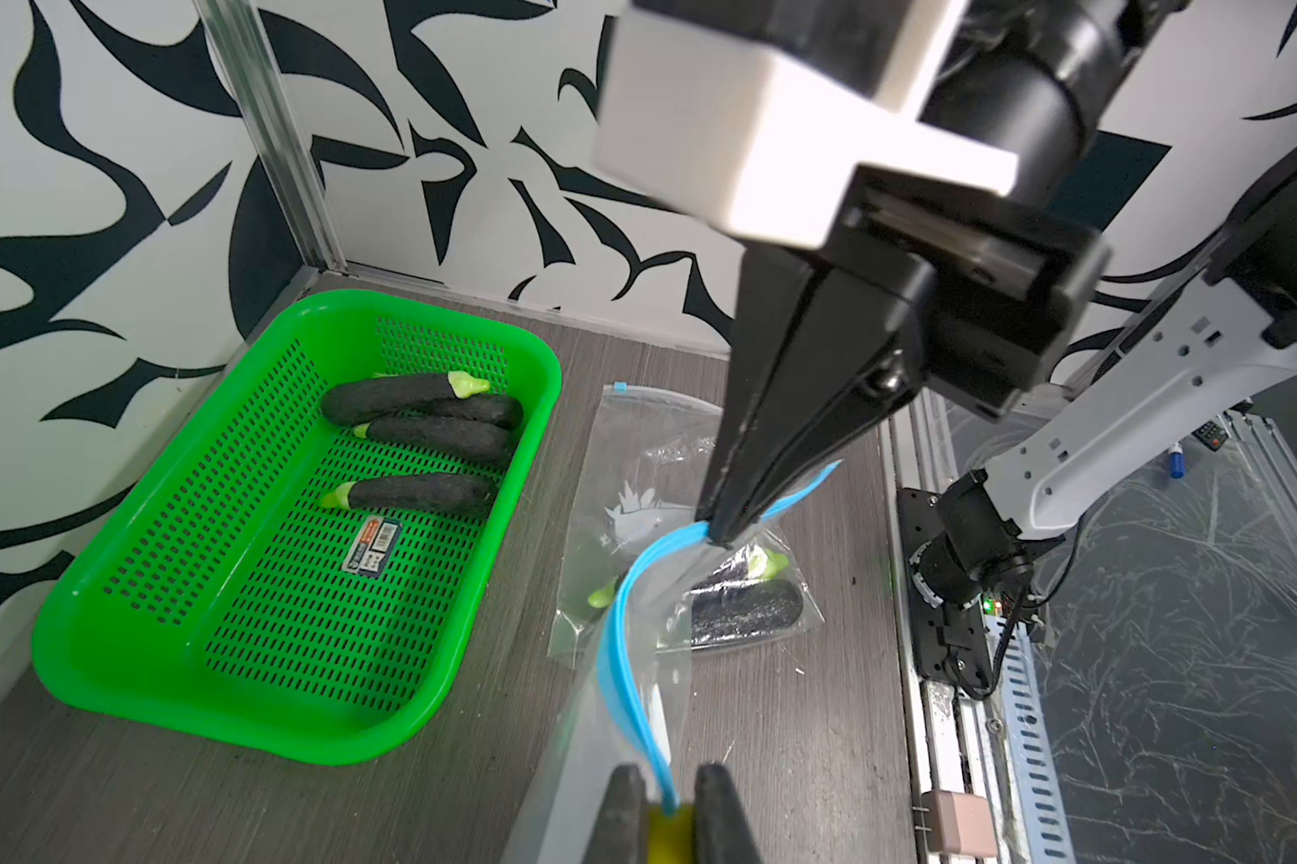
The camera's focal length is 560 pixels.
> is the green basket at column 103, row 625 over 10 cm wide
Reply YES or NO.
YES
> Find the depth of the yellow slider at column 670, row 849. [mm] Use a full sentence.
Measured from the camera, the yellow slider at column 670, row 849 is 82 mm away.
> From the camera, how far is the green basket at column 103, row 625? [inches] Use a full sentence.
The depth of the green basket at column 103, row 625 is 14.7 in.
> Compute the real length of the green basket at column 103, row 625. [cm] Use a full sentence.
The length of the green basket at column 103, row 625 is about 37.5 cm.
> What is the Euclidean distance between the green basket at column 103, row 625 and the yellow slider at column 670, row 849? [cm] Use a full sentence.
The 3D distance between the green basket at column 103, row 625 and the yellow slider at column 670, row 849 comes to 47.6 cm.
